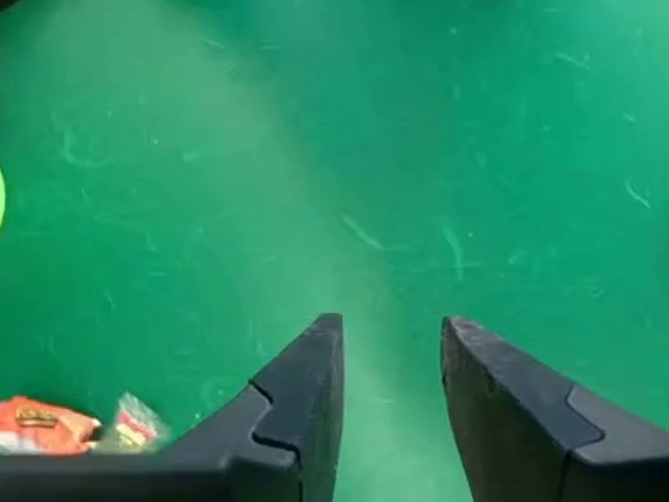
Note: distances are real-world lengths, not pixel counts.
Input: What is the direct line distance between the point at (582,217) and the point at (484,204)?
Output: 5.7 centimeters
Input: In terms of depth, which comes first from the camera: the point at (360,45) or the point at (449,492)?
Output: the point at (449,492)
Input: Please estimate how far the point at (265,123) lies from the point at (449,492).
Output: 26.1 centimeters
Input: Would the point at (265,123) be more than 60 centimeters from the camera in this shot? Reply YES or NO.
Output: NO
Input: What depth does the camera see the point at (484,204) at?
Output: 32.9 centimeters
